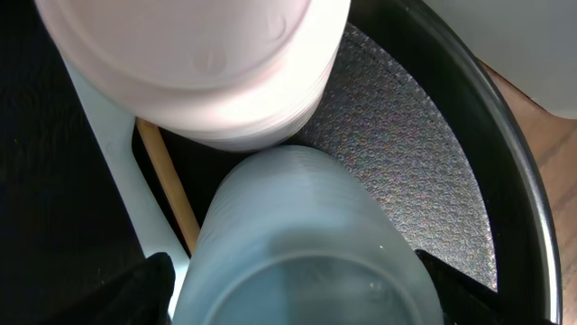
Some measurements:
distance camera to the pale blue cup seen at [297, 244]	5.7 cm
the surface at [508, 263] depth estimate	14.4 cm
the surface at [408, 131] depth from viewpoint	13.8 cm
